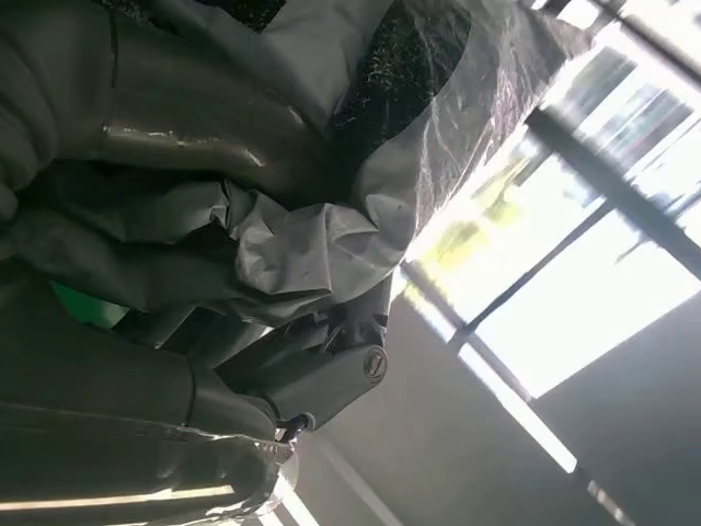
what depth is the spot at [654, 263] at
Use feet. 6.6 feet from the camera.
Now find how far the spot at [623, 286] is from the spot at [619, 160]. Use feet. Roughly 1.8 feet in a straight line.
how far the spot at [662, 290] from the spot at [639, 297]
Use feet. They're about 0.3 feet apart.
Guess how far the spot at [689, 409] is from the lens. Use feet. It's roughly 6.3 feet from the lens.
